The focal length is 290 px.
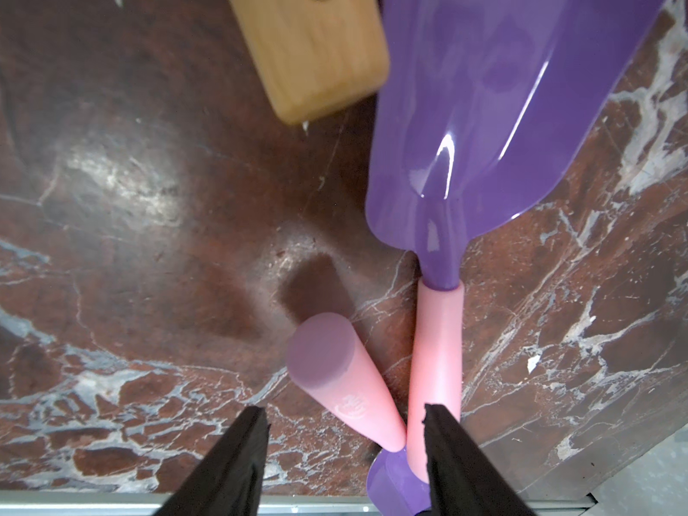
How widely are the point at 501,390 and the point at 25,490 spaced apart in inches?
9.77

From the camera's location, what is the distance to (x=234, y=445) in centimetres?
7.5

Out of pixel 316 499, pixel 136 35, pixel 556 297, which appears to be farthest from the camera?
pixel 316 499

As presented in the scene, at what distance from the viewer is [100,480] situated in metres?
0.130

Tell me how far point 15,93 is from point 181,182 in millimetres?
35

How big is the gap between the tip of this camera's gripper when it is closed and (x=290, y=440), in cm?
7.7

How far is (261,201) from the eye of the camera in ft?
0.291

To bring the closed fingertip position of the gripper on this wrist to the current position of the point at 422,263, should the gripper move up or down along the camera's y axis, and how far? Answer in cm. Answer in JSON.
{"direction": "up", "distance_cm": 4.8}

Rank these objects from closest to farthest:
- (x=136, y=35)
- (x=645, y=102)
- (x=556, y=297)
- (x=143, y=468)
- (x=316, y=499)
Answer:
(x=136, y=35) → (x=645, y=102) → (x=143, y=468) → (x=556, y=297) → (x=316, y=499)

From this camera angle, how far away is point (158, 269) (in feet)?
0.297

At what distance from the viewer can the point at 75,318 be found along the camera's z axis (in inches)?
3.59

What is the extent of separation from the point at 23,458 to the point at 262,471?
101 mm

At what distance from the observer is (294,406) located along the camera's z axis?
0.141 m

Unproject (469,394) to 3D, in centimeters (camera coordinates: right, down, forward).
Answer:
(7.9, 8.1, 18.3)

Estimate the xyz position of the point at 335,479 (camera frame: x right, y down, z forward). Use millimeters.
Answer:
(-6, 135, 189)

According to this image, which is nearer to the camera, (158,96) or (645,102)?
(158,96)

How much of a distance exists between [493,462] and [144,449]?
0.875 ft

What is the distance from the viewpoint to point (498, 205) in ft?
0.334

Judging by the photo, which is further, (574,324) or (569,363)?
(569,363)

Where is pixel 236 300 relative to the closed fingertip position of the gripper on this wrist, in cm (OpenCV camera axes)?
(-3.8, -3.6, 0.8)

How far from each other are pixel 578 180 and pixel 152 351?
0.178 meters

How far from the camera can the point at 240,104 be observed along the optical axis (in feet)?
0.246

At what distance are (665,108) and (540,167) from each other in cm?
7.4

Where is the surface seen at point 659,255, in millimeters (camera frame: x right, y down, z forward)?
(180, -1, 164)

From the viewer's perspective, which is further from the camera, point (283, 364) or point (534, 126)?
point (283, 364)

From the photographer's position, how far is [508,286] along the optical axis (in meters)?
0.141

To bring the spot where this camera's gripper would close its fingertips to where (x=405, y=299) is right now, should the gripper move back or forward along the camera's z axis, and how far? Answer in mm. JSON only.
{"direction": "forward", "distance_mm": 31}
